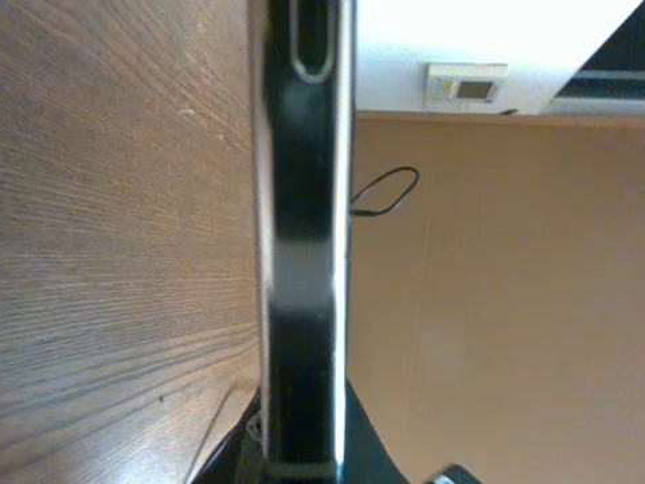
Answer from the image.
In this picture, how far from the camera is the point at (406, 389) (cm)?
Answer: 86.0 centimetres.
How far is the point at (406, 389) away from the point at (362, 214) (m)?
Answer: 0.361 metres.
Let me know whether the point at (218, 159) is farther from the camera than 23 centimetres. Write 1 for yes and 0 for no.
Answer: 1
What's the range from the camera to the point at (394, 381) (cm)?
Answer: 86.6 centimetres.
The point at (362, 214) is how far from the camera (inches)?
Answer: 36.0 inches.
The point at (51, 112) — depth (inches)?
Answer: 6.4 inches.
